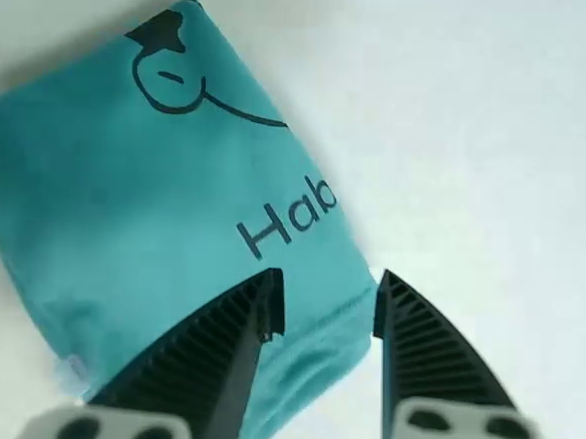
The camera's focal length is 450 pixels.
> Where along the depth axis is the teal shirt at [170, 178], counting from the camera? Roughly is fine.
From the look of it, the teal shirt at [170, 178] is 186 millimetres from the camera.
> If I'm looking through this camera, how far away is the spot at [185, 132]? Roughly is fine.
The z-distance from the camera to the spot at [185, 132] is 188 millimetres.
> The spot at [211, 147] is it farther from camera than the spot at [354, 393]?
no
